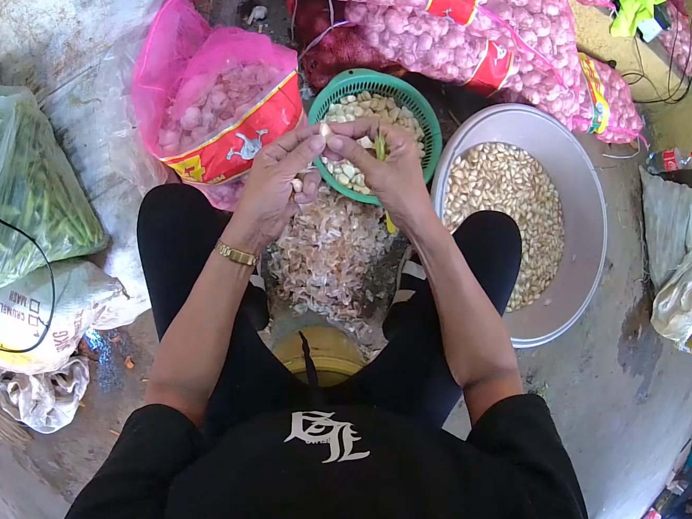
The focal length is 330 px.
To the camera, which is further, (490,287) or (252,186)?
(490,287)

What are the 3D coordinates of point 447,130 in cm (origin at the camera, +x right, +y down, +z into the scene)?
(28.2, -33.9, 79.3)

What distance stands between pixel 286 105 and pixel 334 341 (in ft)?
1.771

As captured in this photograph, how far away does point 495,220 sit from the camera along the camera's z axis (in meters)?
0.412

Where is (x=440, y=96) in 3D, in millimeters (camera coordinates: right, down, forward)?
(291, -467, 837)

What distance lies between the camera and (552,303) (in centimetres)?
81.4

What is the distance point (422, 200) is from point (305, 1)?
25.88 inches

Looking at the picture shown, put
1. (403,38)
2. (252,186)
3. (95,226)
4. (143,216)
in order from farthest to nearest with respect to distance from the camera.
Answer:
(403,38)
(95,226)
(143,216)
(252,186)

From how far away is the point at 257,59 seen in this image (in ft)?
1.563

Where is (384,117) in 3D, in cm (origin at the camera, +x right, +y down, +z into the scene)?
(10.2, -34.5, 74.2)

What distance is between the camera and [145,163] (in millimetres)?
450

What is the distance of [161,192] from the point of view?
0.360 metres

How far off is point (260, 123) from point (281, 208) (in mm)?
252

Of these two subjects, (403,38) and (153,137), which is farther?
(403,38)

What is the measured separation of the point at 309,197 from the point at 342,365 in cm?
31.4

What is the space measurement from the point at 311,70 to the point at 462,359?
28.71 inches

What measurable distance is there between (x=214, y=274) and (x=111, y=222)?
0.312 metres

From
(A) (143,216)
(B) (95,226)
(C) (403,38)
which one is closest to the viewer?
(A) (143,216)

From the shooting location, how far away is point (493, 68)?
0.617 meters

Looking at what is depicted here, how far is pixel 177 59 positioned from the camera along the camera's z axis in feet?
1.396

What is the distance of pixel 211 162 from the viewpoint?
0.489 metres

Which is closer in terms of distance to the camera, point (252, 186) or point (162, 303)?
point (252, 186)

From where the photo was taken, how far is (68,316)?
0.349 meters
